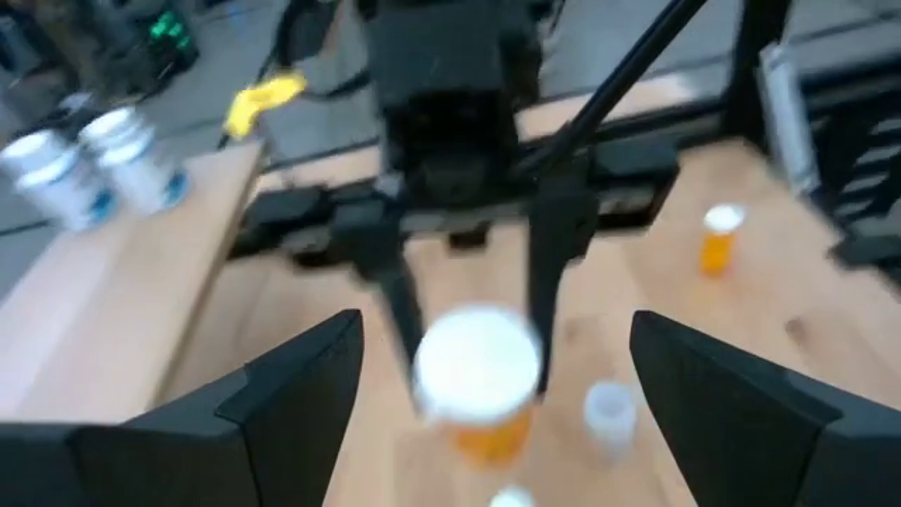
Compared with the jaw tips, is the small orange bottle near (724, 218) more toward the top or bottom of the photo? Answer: Top.
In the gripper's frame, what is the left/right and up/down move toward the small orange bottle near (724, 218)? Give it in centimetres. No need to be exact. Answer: 21 centimetres right and 4 centimetres down.
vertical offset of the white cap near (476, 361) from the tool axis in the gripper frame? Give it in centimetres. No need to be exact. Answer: 3 centimetres down.
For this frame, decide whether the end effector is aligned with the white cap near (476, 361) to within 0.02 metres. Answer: No.
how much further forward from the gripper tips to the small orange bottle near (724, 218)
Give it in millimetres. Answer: Approx. 265 millimetres.
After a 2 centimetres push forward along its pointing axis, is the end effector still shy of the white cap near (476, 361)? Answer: Yes.
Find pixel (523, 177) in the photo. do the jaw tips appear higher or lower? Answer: Lower.
